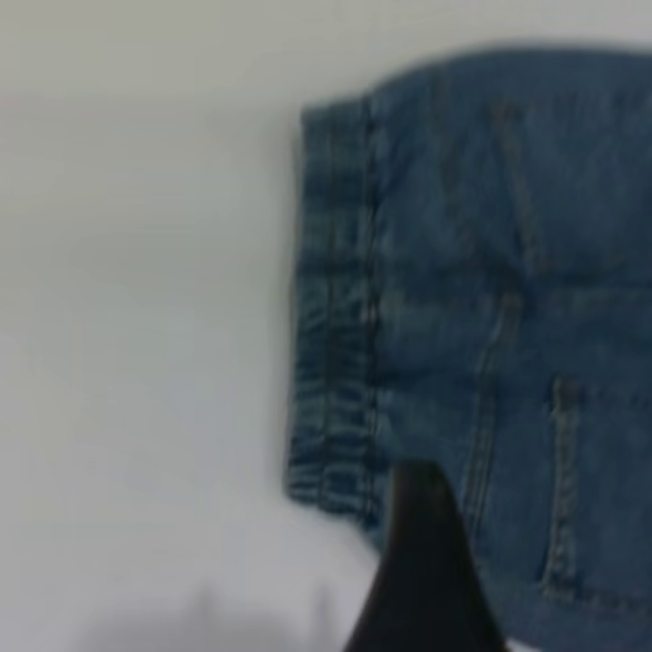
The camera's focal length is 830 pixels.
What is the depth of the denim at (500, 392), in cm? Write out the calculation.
Real span ≈ 33.2 cm
Edge pixels: (500, 52), (500, 621)
Apparent span = 621 - 52 = 569 px
Distance = focal length × real span / apparent span = 830 × 33.2 / 569 = 48.4 cm
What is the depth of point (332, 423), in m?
0.424
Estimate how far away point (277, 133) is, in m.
0.512
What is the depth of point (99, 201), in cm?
48.4
